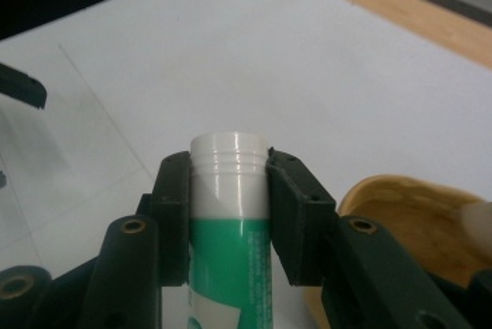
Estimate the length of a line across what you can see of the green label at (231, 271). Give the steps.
Physical span ≈ 2.2 cm
Opposite edges: (231, 219), (231, 305)
Apparent span = 305 - 219 = 86 px
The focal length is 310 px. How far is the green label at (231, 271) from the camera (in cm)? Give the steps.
Depth = focal length · physical span / apparent span = 310 · 2.2 / 86 = 7.9 cm
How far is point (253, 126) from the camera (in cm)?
25.3
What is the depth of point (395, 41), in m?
0.30
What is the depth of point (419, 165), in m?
0.22
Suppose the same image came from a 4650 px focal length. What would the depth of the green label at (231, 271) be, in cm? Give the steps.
Depth = focal length · physical span / apparent span = 4650 · 2.2 / 86 = 119.0 cm
